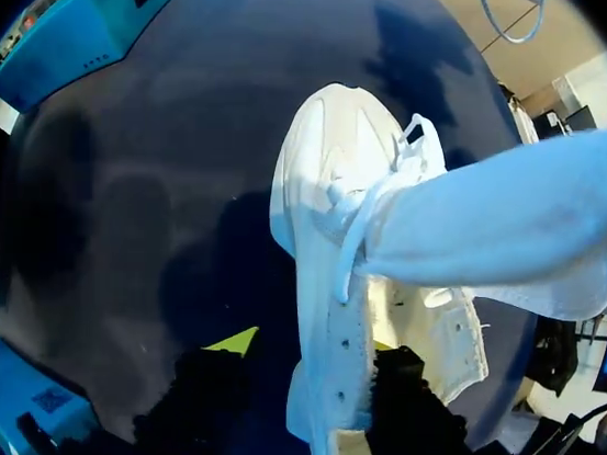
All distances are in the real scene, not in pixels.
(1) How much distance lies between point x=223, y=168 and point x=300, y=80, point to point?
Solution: approximately 117 mm
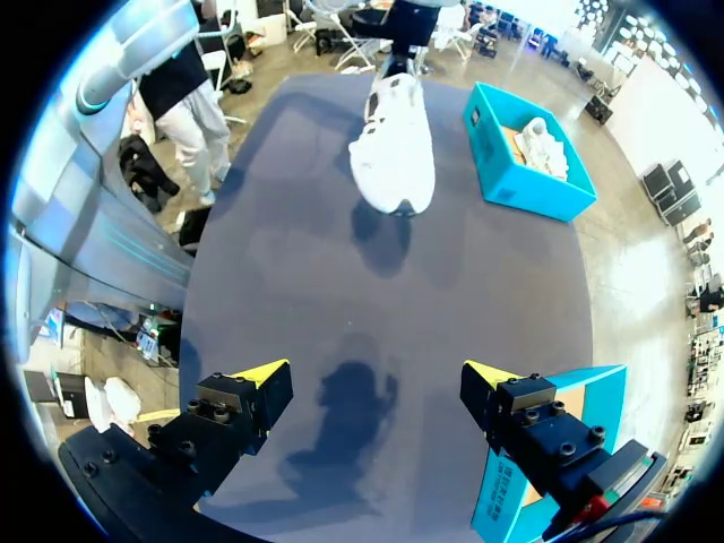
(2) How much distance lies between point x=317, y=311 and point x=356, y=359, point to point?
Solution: approximately 107 mm
